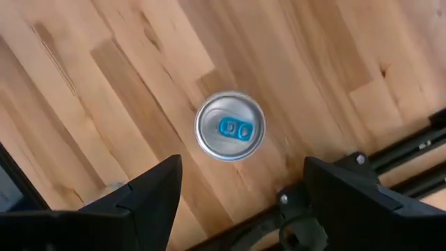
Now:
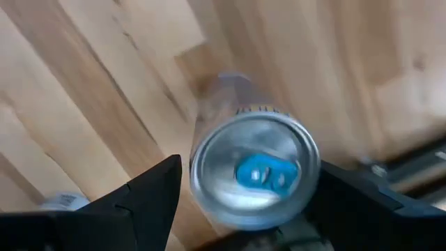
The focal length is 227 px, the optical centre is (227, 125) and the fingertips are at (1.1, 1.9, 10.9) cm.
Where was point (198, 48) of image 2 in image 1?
[211, 73]
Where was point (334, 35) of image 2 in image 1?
[309, 56]
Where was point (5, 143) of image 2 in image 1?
[85, 144]
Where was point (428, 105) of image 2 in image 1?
[400, 105]
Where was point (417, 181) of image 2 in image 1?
[403, 172]
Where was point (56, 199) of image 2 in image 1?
[113, 185]
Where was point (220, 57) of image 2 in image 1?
[226, 79]
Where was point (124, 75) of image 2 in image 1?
[162, 96]
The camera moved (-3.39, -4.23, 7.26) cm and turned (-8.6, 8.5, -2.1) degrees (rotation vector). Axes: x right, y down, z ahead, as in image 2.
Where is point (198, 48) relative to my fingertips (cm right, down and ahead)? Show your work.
In image 1: (211, 73)
Lens distortion: small
With the camera's turn undone = (211, 73) rotated by (8.6, -8.5, 2.1) degrees = (178, 33)
Shift in x = 178 - 198 = -20 px
Pixels from centre = 178 - 227 = -49 px
Depth = (focal length * move right - pixels from centre * move ahead) / shift = (227 * (-3.39) - (-49) * 7.26) / (-20) = (-769.53 - (-355.74)) / (-20) = -413.79 / (-20) = 20.7 cm
Right of the camera = (x - centre x) * depth / focal length = (198 - 227) * 20.7 / 227 = -2.6 cm
Down from the camera = (y - centre y) * depth / focal length = (48 - 125) * 20.7 / 227 = -7.0 cm
Offset = (right, down, depth) - fingertips = (-2.6, -7.0, 20.7) - (1.1, 1.9, 10.9) = (-3.7, -8.9, 9.8) cm
Between the fingers? no
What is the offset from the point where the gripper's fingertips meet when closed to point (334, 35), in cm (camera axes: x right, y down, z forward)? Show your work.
In image 1: (309, 56)
Lens distortion: small
With the camera's turn undone = (309, 56) rotated by (8.6, -8.5, 2.1) degrees = (279, 23)
Shift in x = 279 - 334 = -55 px
Pixels from centre = 279 - 227 = 52 px
Depth = (focal length * move right - pixels from centre * move ahead) / shift = (227 * (-3.39) - 52 * 7.26) / (-55) = (-769.53 - 377.52) / (-55) = -1147.05 / (-55) = 20.9 cm
Right of the camera = (x - centre x) * depth / focal length = (334 - 227) * 20.9 / 227 = 9.9 cm
Down from the camera = (y - centre y) * depth / focal length = (35 - 125) * 20.9 / 227 = -8.3 cm
Offset = (right, down, depth) - fingertips = (9.9, -8.3, 20.9) - (1.1, 1.9, 10.9) = (8.8, -10.2, 10.0) cm
Between the fingers? no
